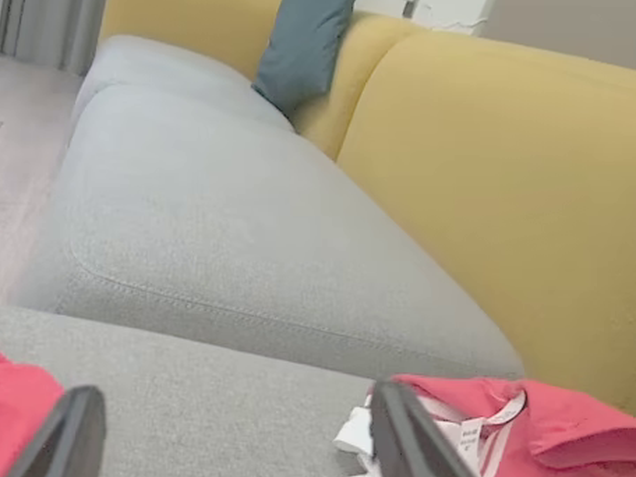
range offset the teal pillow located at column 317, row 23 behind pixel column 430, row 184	668 mm
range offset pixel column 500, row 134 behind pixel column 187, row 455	771 mm
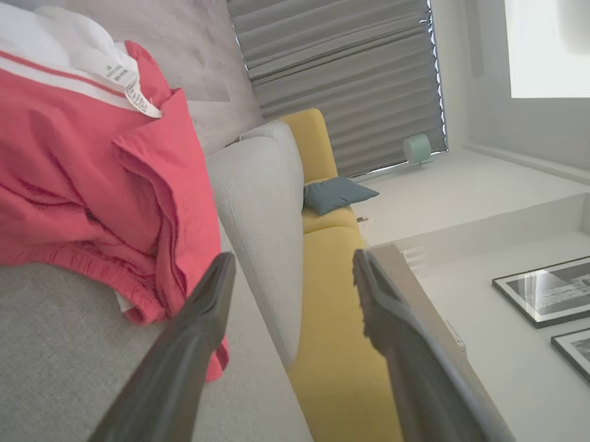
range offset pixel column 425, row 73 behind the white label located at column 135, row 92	3276 mm
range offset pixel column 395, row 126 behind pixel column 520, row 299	2098 mm
